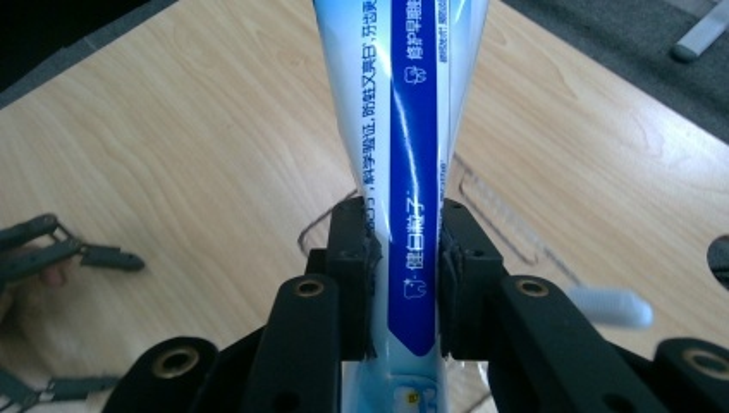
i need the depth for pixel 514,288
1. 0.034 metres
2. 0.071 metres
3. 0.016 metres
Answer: 2.
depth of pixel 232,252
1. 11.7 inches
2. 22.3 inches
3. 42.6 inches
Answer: 1.
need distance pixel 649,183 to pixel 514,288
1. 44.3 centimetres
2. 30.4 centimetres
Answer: 2.
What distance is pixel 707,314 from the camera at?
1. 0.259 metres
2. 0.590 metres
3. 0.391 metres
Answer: 1.
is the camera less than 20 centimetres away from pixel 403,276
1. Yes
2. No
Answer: 1.
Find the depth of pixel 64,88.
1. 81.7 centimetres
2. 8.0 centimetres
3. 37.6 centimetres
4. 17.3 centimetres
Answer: 3.
